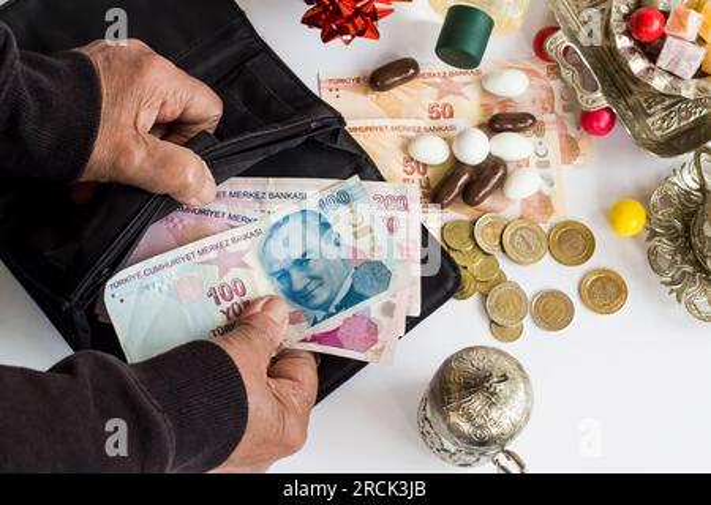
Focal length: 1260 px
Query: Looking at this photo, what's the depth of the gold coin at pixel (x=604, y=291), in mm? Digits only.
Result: 698
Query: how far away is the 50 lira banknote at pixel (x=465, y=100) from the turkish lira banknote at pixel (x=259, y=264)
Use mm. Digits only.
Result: 156
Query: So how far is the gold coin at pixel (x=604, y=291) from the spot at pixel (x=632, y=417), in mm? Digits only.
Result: 71
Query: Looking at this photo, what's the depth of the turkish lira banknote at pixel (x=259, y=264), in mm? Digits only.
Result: 670
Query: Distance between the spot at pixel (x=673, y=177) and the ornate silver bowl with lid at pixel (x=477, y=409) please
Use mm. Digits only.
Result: 194
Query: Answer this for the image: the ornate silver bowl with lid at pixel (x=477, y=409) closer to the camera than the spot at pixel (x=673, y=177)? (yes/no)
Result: Yes
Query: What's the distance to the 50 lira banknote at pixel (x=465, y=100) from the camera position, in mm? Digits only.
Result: 722
